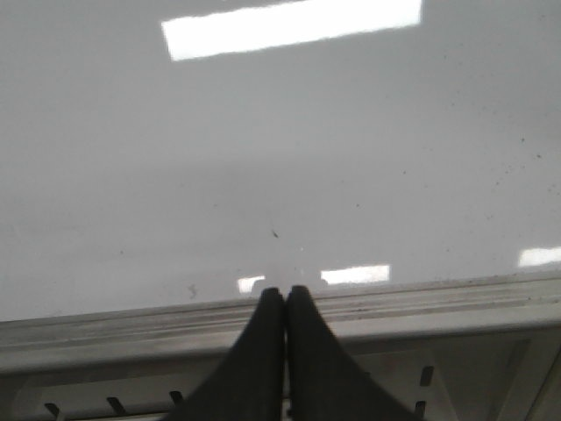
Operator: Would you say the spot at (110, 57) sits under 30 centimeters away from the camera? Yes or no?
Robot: yes
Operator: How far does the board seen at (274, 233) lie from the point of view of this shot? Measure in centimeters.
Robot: 19 centimeters
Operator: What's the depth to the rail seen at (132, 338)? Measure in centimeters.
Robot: 18 centimeters
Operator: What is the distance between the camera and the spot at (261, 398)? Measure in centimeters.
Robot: 7 centimeters
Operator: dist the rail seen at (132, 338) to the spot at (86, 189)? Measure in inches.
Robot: 3 inches
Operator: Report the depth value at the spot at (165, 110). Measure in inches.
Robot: 8 inches
